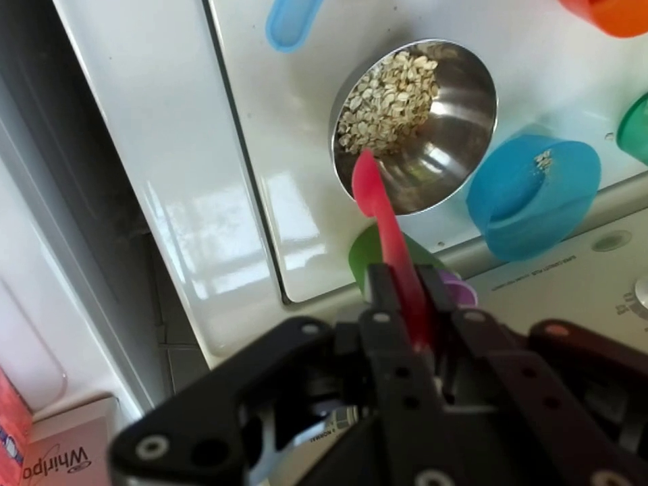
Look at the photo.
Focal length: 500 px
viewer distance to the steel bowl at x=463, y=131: 368 mm
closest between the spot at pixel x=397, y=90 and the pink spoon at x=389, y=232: the pink spoon at x=389, y=232
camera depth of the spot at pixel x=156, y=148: 338 mm
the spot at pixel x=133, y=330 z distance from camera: 532 mm
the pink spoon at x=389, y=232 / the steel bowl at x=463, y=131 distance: 219 mm
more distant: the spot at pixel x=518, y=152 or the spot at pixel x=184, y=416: the spot at pixel x=518, y=152
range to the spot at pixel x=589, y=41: 421 mm
